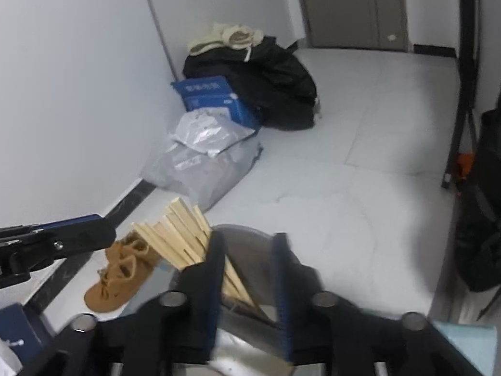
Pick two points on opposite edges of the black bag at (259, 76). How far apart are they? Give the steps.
True size: about 51.4 cm
Edges: (215, 48), (313, 110)
Size in the image = sqrt((313 - 215)^2 + (110 - 48)^2) = 116 px
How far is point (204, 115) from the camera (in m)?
1.252
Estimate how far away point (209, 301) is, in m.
0.078
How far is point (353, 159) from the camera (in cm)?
112.0
